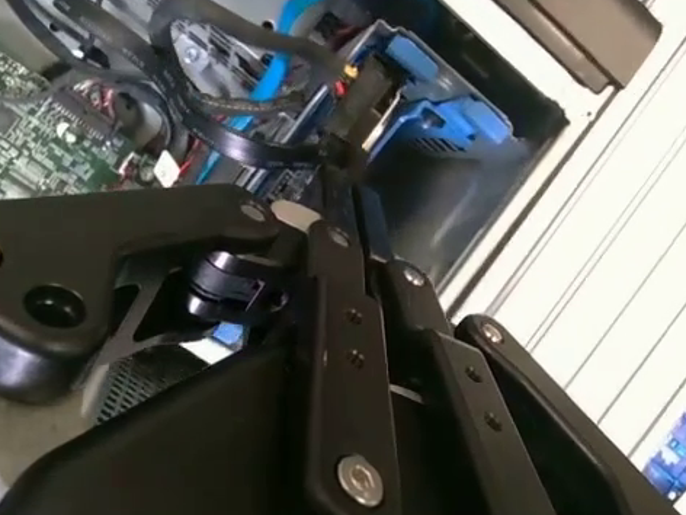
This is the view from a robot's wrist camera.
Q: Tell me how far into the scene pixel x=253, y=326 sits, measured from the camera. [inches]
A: Around 4.5 inches
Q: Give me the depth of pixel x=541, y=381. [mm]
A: Around 113 millimeters
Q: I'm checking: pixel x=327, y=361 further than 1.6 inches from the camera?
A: Yes
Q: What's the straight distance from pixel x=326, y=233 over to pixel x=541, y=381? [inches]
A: Around 2.0 inches
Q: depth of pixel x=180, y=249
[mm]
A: Around 96 millimeters
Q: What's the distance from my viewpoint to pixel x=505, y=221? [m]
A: Around 0.187 meters
